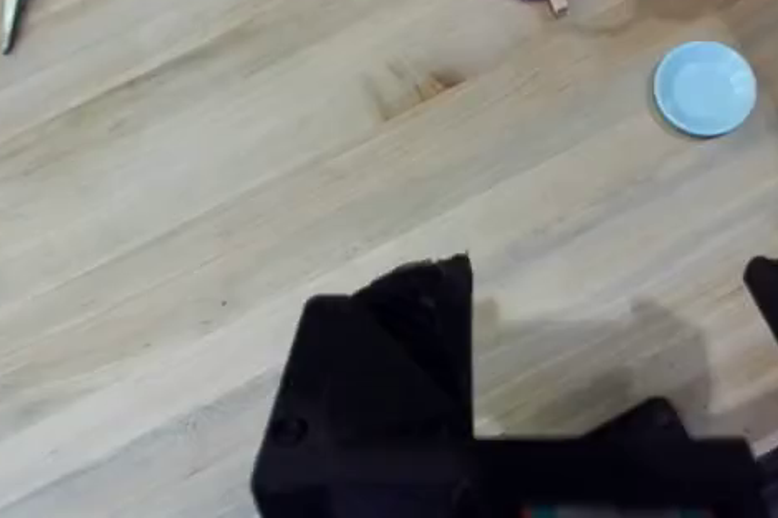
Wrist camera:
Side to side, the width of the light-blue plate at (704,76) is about 8 centimetres.
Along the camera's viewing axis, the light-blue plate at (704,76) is 48 centimetres out.
